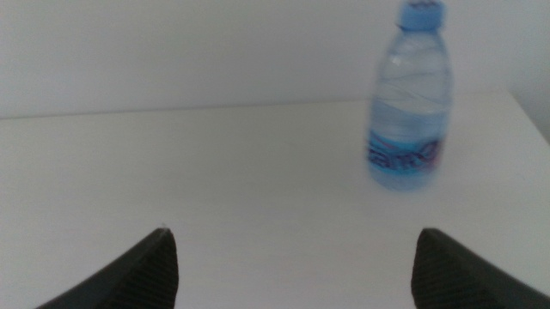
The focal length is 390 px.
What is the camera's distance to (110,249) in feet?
1.125

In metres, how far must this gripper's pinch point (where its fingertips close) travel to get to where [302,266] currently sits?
0.197

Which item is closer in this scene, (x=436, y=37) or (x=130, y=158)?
(x=436, y=37)

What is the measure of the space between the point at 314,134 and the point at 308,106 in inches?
2.61

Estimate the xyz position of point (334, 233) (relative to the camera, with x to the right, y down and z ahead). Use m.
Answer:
(0.055, 0.066, 0.330)

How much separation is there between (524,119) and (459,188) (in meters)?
0.150

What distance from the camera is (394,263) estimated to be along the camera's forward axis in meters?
0.300

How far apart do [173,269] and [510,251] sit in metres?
0.283

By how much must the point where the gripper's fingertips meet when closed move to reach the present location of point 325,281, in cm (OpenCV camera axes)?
(3.5, 6.2, 17.5)

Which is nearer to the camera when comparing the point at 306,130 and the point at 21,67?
the point at 306,130

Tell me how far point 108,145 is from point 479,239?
409 millimetres

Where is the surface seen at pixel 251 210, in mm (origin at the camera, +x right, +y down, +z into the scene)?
(-17, 51, 363)

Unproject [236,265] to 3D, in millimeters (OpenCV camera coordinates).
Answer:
(-26, 88, 314)

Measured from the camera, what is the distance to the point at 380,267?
0.981ft

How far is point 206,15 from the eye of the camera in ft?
1.483

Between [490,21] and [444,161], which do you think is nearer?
[444,161]

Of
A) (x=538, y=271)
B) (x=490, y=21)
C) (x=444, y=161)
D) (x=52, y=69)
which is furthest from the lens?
(x=52, y=69)

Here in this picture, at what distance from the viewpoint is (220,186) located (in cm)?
39.5

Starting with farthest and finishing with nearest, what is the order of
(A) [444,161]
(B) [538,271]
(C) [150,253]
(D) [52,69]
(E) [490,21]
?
(D) [52,69] > (E) [490,21] > (A) [444,161] > (B) [538,271] > (C) [150,253]

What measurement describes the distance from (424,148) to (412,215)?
0.196ft

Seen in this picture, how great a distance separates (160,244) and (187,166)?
1.083 ft

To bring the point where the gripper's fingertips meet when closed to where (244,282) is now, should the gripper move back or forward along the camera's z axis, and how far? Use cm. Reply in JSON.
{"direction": "forward", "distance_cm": 18.1}

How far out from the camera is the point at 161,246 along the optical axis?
0.105 meters

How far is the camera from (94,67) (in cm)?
50.5

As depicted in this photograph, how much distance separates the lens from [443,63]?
30.1 centimetres

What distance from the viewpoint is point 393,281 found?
0.943 ft

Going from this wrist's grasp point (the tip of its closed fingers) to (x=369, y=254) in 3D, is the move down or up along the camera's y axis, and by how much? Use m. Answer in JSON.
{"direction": "down", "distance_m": 0.046}
